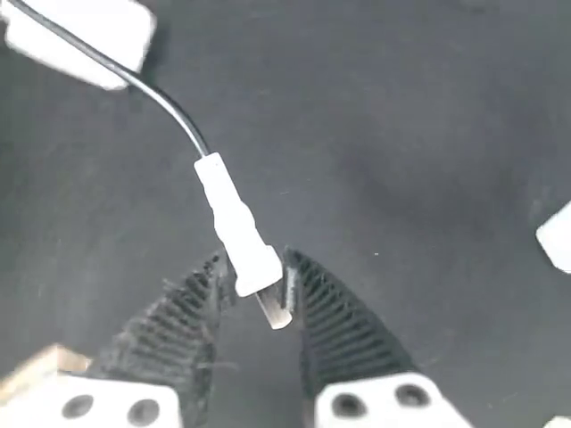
Question: whether pixel 295,380 is farther from the viewer than the white block near 85,30
(yes/no)
Answer: yes

Question: Give the 3D distance separating the white block near 85,30 and pixel 508,271.
Answer: approx 26.3 cm

Question: what is distance of pixel 508,271 to the camera
Answer: Looks like 25.1 cm.

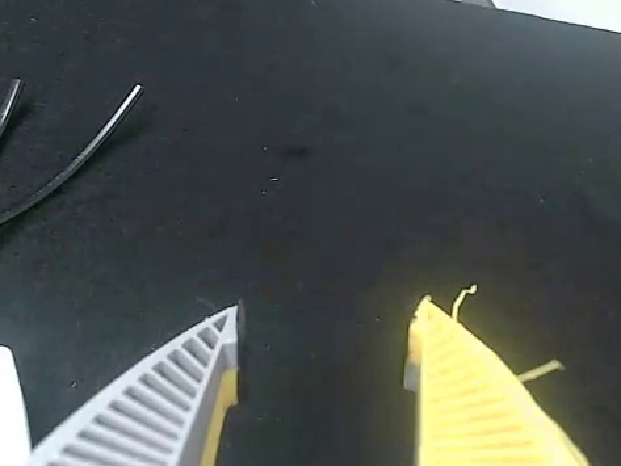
Question: whether pixel 49,378 is farther from the viewer than pixel 105,402
(yes/no)
Answer: yes

Question: Give the 3D distance separating pixel 133,175 and pixel 525,24.
Answer: approx 33.4 cm

Question: what is distance of pixel 133,175 to the camera
Answer: Looks like 26.2 cm.

